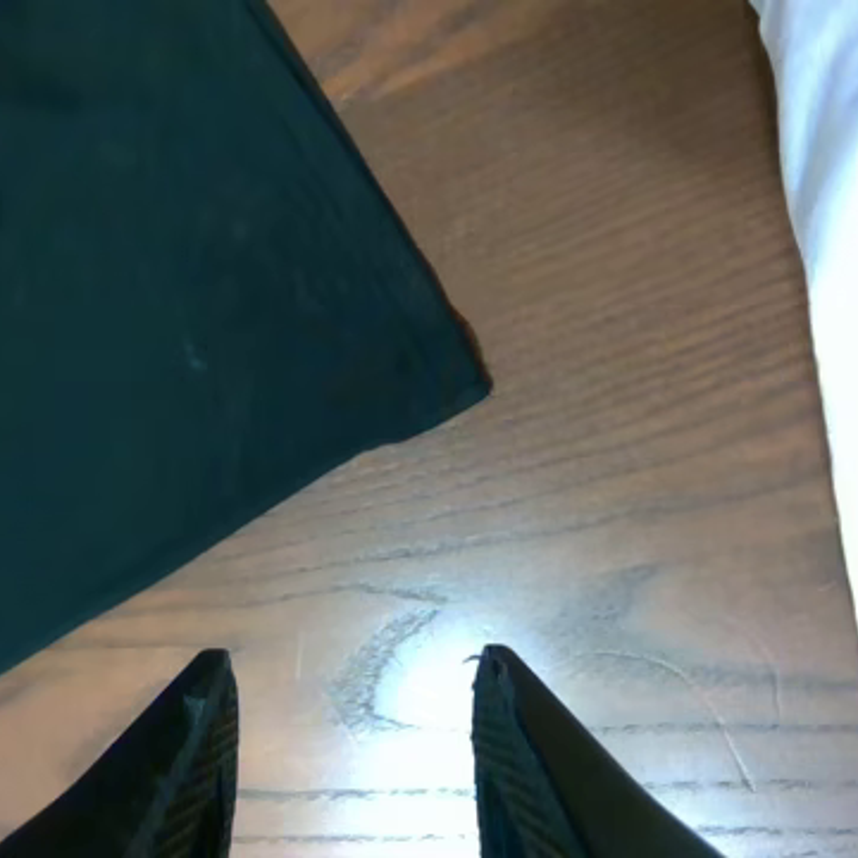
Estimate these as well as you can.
Report the depth value at the black garment @ 22,308. Round it. about 32 centimeters
so is the black garment @ 22,308 left of the tool tip or what yep
